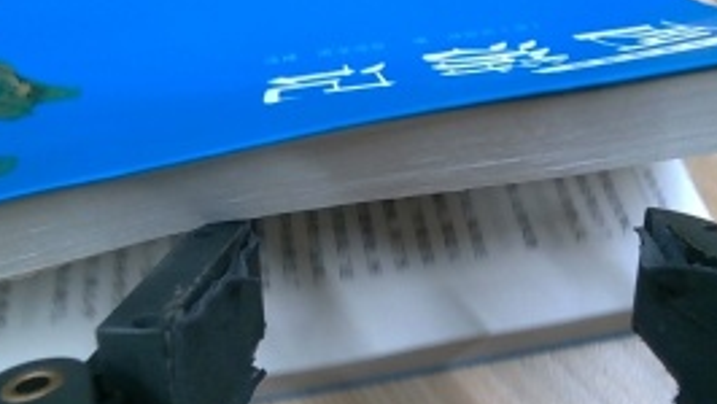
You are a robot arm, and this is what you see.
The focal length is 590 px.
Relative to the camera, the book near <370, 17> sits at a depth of 16.7 centimeters.
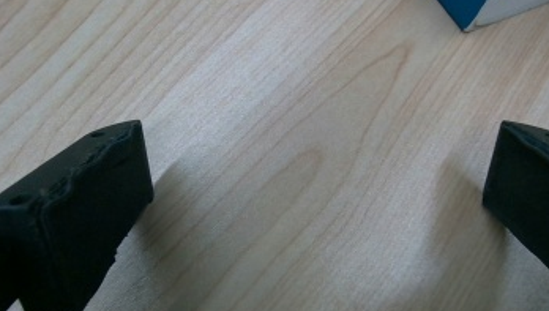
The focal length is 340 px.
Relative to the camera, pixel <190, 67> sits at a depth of 11.2 centimeters.
